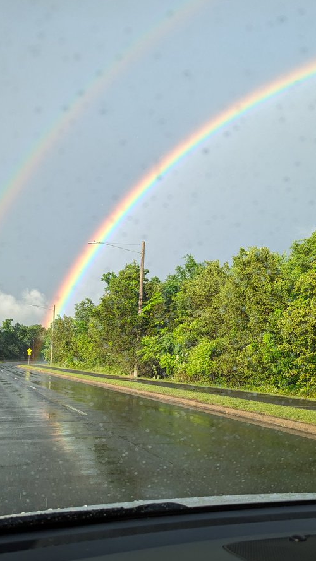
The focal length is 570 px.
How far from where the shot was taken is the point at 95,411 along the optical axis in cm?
1651

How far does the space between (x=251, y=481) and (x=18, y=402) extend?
13.3 meters

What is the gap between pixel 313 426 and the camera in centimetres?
1245

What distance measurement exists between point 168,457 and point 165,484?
6.40ft

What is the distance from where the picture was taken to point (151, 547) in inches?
114

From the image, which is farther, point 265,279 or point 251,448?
point 265,279

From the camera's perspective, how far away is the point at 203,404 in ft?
60.2

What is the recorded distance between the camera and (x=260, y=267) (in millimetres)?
30955

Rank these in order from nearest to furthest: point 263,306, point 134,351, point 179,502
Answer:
point 179,502 < point 263,306 < point 134,351

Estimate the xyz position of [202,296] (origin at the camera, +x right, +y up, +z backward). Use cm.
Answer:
(312, -116, -3974)

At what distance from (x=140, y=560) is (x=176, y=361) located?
122ft

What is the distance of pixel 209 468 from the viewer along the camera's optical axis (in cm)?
818

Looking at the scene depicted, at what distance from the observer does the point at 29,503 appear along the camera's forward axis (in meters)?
6.08

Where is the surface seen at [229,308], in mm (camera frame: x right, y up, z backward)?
(4074, -1581, -32249)

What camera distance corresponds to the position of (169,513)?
11.3 feet

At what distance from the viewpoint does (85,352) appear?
219ft

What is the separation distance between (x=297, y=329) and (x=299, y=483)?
17.8 metres

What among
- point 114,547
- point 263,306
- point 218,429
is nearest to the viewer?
point 114,547

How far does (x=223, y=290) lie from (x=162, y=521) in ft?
101

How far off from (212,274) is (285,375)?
578 inches

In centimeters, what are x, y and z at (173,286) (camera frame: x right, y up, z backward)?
(154, -58, -5643)

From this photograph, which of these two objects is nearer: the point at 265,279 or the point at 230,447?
the point at 230,447

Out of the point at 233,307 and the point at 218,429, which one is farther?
the point at 233,307
